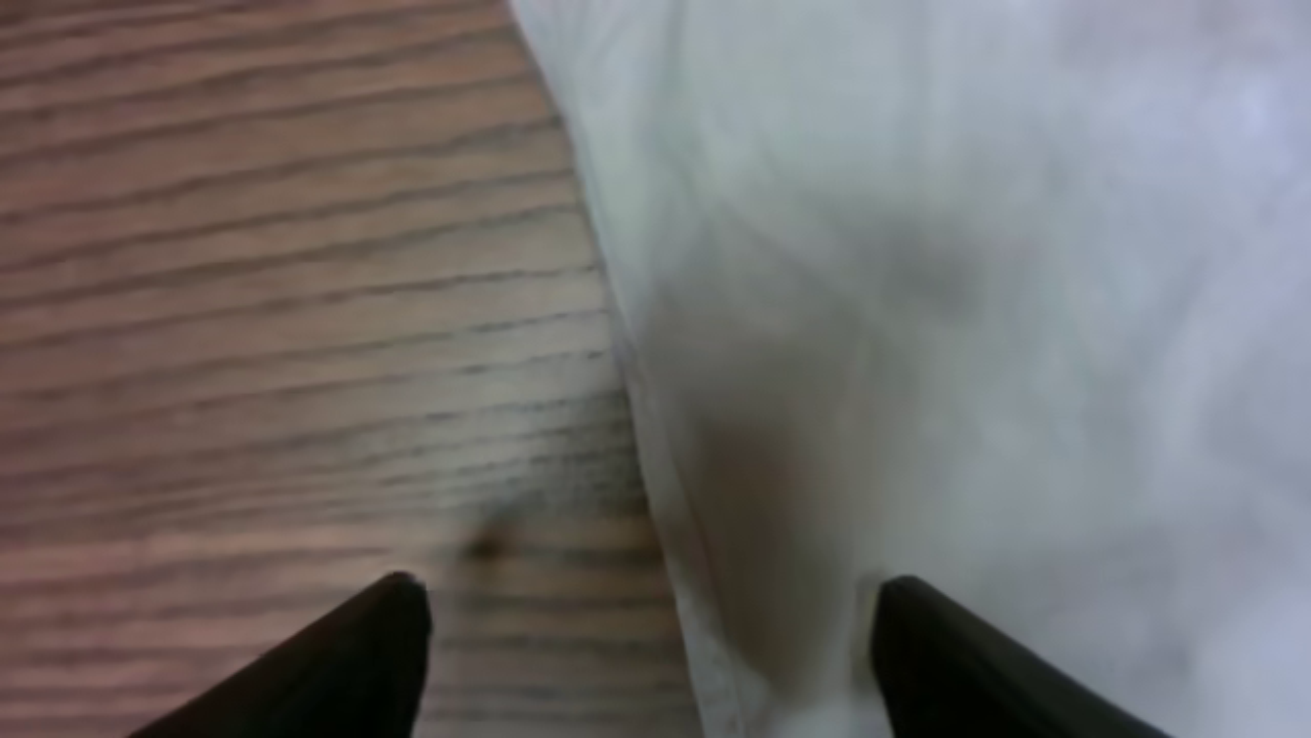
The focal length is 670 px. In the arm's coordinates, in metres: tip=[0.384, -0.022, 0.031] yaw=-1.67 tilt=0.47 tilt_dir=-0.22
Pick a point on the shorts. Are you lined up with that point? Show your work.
Shorts: at (984, 244)
Where the gripper would land: (638, 548)
Gap right in the picture: about 0.066 m
Gap up in the picture: about 0.060 m
Picture right, in the arm's axes = (cos(yaw), sin(yaw)) = (cos(-1.67), sin(-1.67)) = (-0.099, -0.995)
Picture up, in the arm's axes = (-sin(yaw), cos(yaw)) = (0.995, -0.099)
Move = gap right * picture right + gap up * picture up = 0.066 * (-0.099, -0.995) + 0.060 * (0.995, -0.099) = (0.053, -0.072) m
Target = tip + move = (0.384, -0.022) + (0.053, -0.072) = (0.437, -0.094) m
Distance to move = sqrt(0.053^2 + (-0.072)^2) = 0.089 m
Lined up (within 0.02 m)? 0.089 >= 0.02, so no
